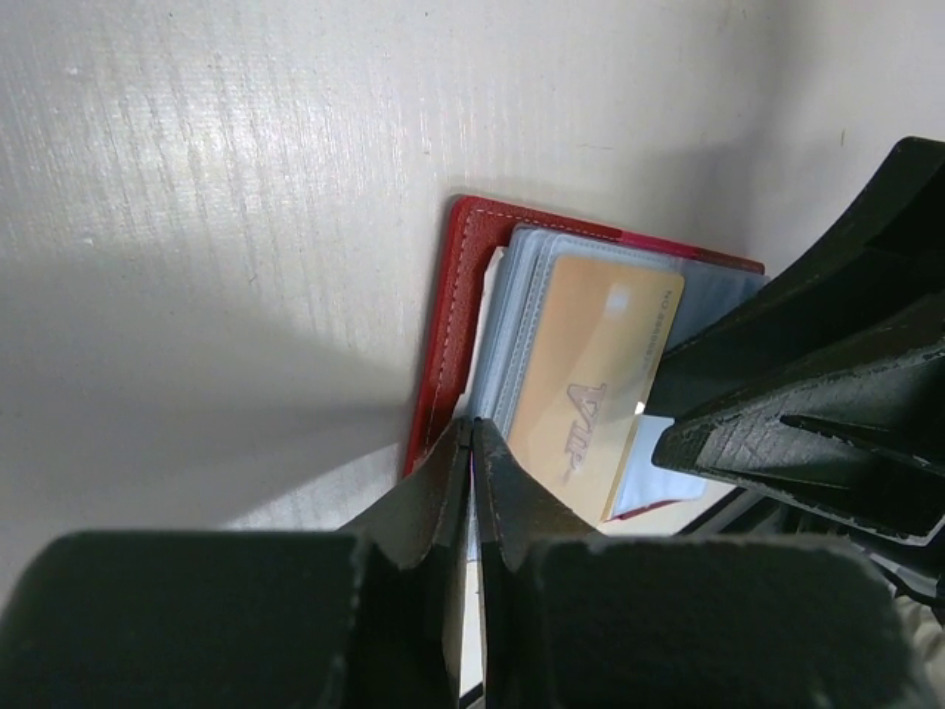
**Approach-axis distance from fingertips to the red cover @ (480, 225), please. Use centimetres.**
2.9

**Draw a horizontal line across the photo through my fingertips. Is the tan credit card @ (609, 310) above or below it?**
above

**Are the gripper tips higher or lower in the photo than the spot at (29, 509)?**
higher

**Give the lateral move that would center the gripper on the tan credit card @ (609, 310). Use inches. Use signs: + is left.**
-1.5

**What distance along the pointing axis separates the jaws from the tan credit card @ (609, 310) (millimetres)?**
32

